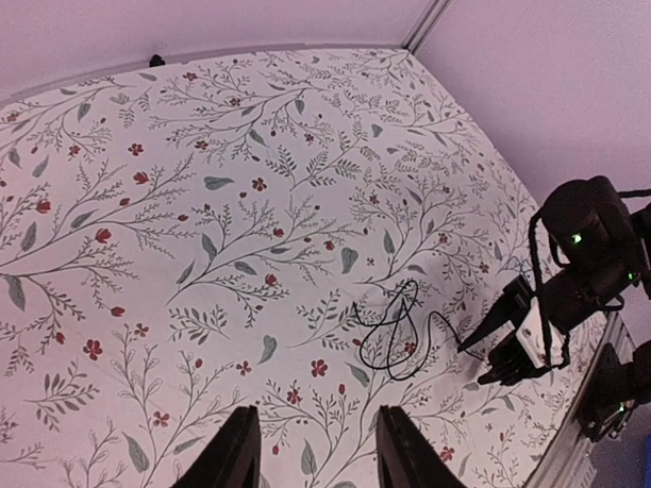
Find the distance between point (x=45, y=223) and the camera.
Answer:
270 mm
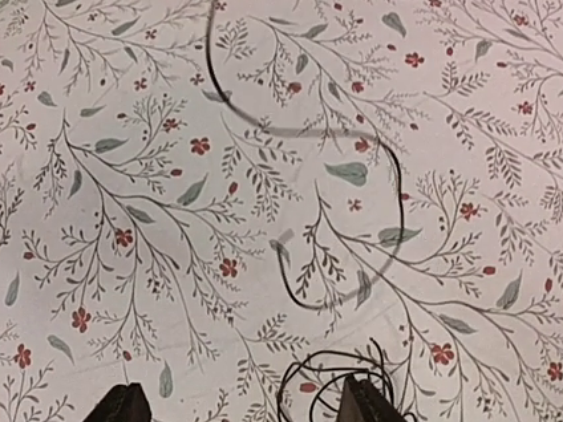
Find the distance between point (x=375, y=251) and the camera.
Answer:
319 mm
